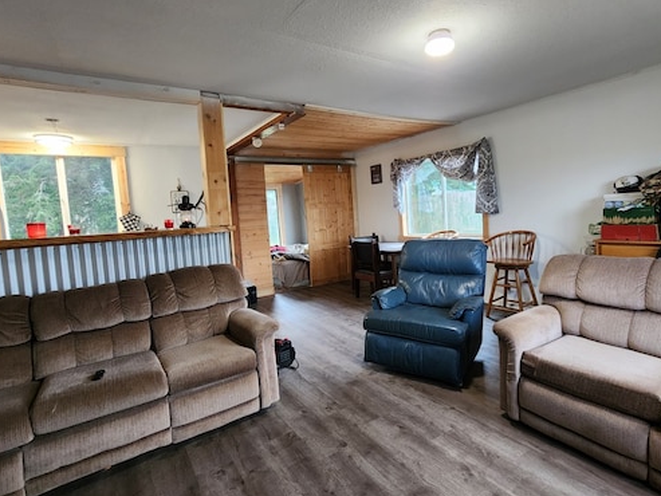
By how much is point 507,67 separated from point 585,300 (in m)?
1.98

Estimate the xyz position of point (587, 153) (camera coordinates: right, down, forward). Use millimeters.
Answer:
(2693, -992, 3452)

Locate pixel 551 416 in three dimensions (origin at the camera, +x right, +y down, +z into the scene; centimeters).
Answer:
(121, 91, 188)

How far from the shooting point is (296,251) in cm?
730

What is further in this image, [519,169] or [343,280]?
[343,280]

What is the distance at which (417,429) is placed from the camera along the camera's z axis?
2.17 m

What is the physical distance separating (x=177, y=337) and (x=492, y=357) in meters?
2.61

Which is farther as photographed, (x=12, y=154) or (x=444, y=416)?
(x=12, y=154)

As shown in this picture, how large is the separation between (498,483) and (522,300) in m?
2.69

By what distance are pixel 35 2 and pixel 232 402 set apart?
8.01 feet

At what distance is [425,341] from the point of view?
2654mm

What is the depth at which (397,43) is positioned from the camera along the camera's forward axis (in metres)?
2.33

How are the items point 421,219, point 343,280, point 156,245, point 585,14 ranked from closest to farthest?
1. point 585,14
2. point 156,245
3. point 421,219
4. point 343,280

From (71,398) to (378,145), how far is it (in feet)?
17.9

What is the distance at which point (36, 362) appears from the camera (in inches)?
88.0

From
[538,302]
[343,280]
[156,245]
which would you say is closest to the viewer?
[156,245]

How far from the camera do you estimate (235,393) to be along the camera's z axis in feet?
7.63

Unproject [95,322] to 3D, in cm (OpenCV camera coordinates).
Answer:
(-155, 49, 242)

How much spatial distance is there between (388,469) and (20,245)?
2.75 meters

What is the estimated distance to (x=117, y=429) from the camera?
199cm

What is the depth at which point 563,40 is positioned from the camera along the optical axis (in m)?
2.37

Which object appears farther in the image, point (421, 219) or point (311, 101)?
point (421, 219)

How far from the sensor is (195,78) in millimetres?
2847
